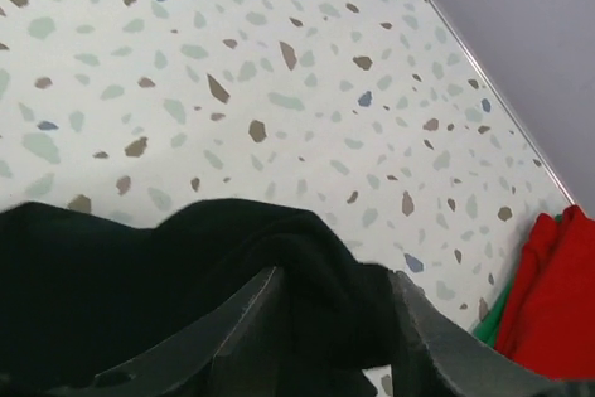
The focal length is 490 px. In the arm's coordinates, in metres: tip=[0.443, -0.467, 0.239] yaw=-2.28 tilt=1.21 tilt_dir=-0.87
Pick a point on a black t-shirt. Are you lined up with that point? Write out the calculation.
Black t-shirt: at (101, 269)
Where the gripper would land if it went straight down: (319, 284)
Error right in the image ≈ -0.074 m
Error up in the image ≈ 0.031 m
Image right, in the arm's axes = (cos(yaw), sin(yaw)) = (cos(-2.28), sin(-2.28)) = (-0.651, -0.759)
Image up, in the arm's axes = (-sin(yaw), cos(yaw)) = (0.759, -0.651)
Move = error right × image right + error up × image up = -0.074 × (-0.651, -0.759) + 0.031 × (0.759, -0.651) = (0.072, 0.036) m
Goal = tip + move = (0.443, -0.467) + (0.072, 0.036) = (0.515, -0.431) m
Length of the move = √(0.072² + 0.036²) = 0.080 m
Lined up (within 0.02 m)? 0.080 ≥ 0.02, so no
